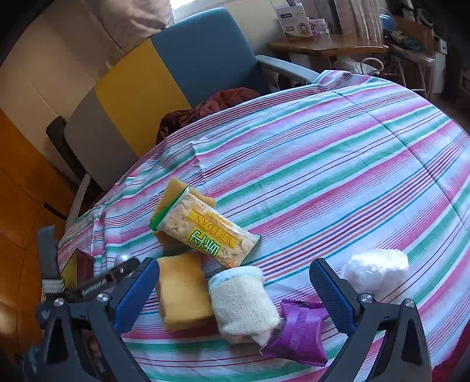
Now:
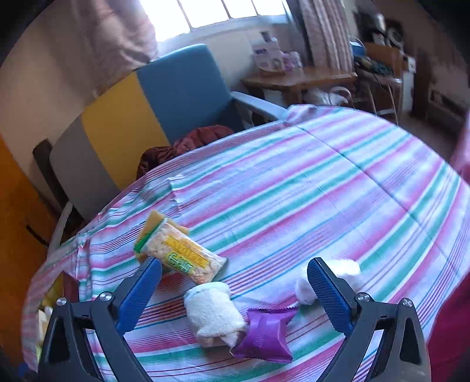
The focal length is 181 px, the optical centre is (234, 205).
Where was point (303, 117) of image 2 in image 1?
[337, 82]
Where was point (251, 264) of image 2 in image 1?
[287, 245]
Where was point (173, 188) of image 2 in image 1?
[197, 152]
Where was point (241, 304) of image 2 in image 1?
[276, 292]
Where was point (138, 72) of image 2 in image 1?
[153, 39]
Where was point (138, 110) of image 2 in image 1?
[156, 76]
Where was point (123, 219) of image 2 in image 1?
[140, 189]
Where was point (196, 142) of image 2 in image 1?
[220, 105]
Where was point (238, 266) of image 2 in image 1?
[272, 246]
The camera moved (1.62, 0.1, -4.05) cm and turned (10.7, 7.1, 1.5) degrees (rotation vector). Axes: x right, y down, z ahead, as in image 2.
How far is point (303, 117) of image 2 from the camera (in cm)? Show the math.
Match in image 1: (337, 82)
Lens distortion: too large to triangulate
Depth ≈ 45.4 cm
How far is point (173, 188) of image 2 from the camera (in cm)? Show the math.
Match in image 1: (197, 152)
Lens distortion: small
Corrected for the turn = (197, 152) rotated by (-10.7, -7.1, -1.5) degrees = (174, 187)
Shift in x = 174 - 173 = 1 px, too small to triangulate
Depth ≈ 37.4 cm
